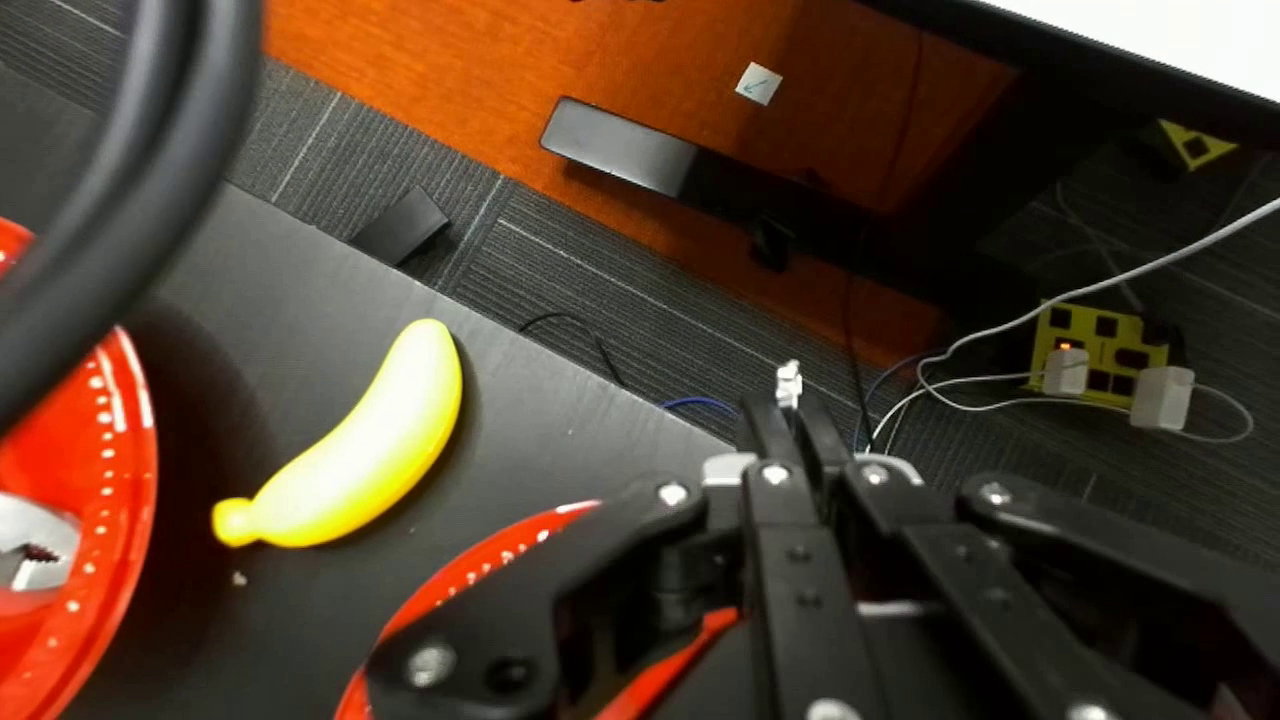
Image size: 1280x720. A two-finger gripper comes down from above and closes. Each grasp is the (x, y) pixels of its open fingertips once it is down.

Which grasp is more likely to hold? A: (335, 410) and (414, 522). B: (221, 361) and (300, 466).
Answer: A

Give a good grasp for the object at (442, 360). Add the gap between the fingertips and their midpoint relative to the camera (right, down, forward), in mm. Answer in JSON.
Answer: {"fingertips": [[325, 411], [425, 524]], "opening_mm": 53, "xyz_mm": [-92, 36, 249]}

